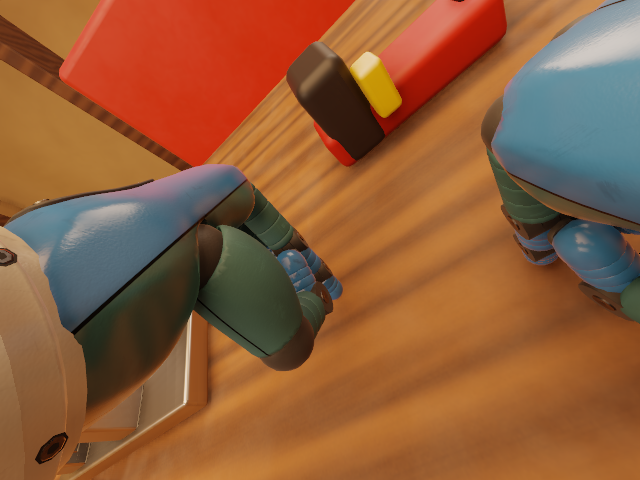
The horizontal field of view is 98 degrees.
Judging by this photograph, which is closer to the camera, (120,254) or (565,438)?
(120,254)

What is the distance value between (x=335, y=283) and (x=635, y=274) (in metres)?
0.121

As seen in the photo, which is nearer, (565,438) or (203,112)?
(565,438)

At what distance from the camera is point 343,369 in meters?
0.171

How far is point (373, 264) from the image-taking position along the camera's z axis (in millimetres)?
190

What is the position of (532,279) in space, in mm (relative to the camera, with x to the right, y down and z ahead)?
(101, 19, 132)

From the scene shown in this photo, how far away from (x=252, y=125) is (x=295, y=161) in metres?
0.170

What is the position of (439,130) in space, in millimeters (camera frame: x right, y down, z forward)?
(87, -80, 203)

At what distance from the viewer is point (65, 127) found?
1.716 m

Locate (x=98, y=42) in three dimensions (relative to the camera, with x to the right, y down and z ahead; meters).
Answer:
(-0.583, -0.520, 0.734)

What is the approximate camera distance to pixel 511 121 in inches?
2.40

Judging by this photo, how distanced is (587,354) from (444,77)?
19.2 centimetres

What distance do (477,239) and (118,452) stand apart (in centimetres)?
34.4

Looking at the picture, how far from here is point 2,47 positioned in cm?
93.1

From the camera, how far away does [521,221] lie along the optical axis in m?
0.095

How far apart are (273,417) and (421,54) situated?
0.268 m

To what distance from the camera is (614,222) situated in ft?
0.171

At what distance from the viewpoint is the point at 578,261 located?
8.6 centimetres

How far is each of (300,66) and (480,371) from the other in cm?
21.6

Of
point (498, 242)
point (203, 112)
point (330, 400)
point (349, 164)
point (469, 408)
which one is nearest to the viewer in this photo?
point (469, 408)

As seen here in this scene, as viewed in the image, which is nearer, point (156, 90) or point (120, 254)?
point (120, 254)

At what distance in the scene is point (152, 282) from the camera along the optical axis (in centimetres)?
6.0

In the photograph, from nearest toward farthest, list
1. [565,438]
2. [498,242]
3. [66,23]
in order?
1. [565,438]
2. [498,242]
3. [66,23]
